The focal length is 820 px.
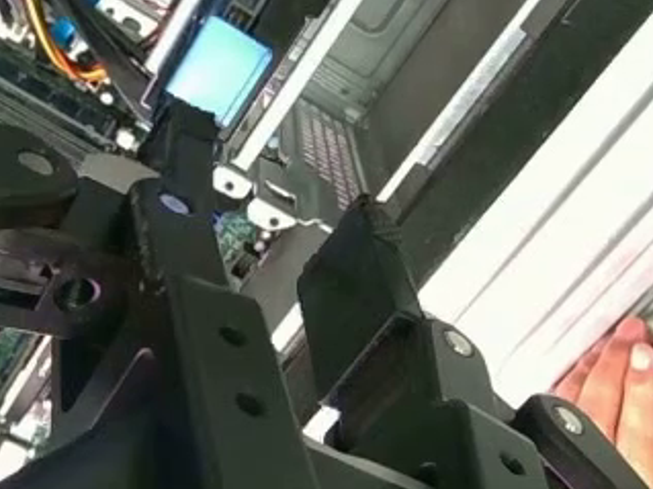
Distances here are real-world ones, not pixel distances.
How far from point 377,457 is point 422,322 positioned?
2.4cm

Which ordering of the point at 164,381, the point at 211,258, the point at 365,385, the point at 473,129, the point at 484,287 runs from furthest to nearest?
the point at 484,287, the point at 473,129, the point at 365,385, the point at 211,258, the point at 164,381

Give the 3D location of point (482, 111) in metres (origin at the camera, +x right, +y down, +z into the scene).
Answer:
(0.042, -0.037, 0.231)

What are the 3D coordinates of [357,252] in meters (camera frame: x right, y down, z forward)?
(0.005, 0.001, 0.146)

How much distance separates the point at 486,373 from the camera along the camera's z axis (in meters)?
0.123

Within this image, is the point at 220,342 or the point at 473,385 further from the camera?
the point at 473,385

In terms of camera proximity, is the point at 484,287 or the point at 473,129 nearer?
the point at 473,129

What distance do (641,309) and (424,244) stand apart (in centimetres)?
26.9

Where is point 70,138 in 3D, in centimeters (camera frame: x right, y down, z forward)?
(-12.2, -5.1, 37.8)

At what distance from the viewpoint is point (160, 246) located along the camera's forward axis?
0.336 feet

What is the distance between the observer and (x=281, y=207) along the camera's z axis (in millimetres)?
258

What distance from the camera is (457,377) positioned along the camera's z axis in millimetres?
116

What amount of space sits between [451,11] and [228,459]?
1.062 ft

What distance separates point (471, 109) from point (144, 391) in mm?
168

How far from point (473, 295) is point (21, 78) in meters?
0.263

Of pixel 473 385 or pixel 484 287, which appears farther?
pixel 484 287

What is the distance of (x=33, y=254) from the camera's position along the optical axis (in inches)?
3.99

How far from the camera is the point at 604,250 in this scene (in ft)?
1.483

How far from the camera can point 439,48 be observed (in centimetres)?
34.8

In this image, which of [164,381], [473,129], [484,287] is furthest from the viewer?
[484,287]

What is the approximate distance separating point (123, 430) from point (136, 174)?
5.7 cm

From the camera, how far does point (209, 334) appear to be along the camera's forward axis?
86 millimetres

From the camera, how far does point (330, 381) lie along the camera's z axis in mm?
135
